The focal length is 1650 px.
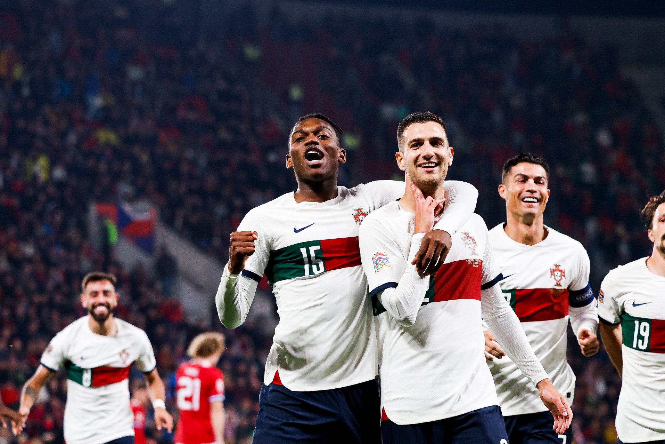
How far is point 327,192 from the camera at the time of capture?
8.17 meters

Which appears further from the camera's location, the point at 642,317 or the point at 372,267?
the point at 642,317

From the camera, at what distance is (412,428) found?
25.4 ft

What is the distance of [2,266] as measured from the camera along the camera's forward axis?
3225 cm

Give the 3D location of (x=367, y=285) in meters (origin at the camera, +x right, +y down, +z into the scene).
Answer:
(0.17, 0.31, 7.88)

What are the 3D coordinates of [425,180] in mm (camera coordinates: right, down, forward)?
(440, -196, 7745)

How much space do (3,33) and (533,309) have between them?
2969cm

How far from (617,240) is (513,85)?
621cm

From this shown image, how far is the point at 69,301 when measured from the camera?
1268 inches

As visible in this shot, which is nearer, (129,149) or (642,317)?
(642,317)

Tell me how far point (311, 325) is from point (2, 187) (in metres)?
27.4

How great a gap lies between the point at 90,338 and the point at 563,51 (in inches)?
1310

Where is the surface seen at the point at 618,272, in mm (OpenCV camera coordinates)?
(1797, 320, 10294)

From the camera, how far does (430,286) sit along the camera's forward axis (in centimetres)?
784

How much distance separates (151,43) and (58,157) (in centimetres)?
562

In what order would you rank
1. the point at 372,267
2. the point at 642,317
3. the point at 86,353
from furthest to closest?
the point at 86,353 > the point at 642,317 > the point at 372,267

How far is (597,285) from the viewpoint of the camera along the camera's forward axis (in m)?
41.9

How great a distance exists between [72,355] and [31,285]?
1818 centimetres

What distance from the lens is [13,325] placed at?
31.2m

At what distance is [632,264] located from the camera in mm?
10392

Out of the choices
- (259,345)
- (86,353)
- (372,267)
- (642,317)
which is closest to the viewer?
(372,267)

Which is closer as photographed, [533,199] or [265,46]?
[533,199]

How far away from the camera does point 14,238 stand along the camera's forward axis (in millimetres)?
33398
